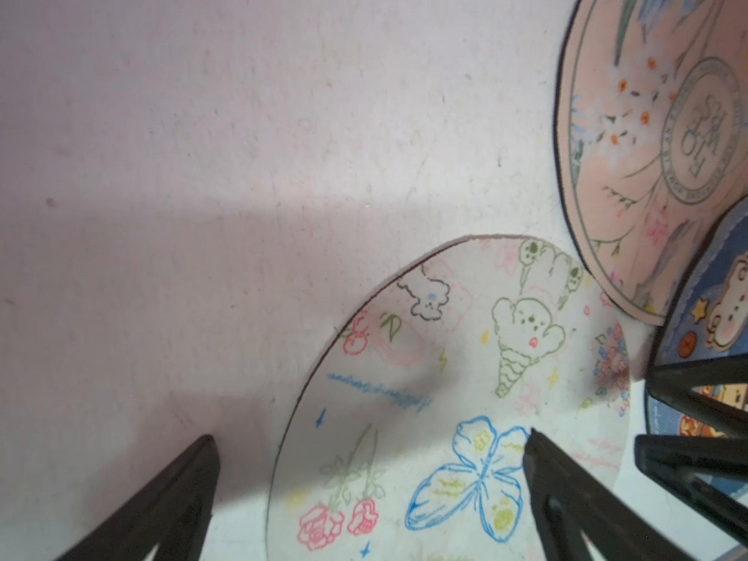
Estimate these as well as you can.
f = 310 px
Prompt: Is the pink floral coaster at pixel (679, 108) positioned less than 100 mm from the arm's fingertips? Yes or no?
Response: no

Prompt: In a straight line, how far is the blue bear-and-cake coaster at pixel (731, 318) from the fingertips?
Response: About 22.1 cm from the blue bear-and-cake coaster at pixel (731, 318).

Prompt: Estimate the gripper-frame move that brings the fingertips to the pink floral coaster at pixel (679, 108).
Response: In the tool frame, the offset from the fingertips to the pink floral coaster at pixel (679, 108) is 14.4 cm to the right, 8.7 cm up and 9.9 cm forward.

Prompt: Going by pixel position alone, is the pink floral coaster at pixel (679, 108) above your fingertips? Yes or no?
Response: Yes.

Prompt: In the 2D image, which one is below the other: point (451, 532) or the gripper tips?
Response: In the 2D image, point (451, 532) is below the gripper tips.

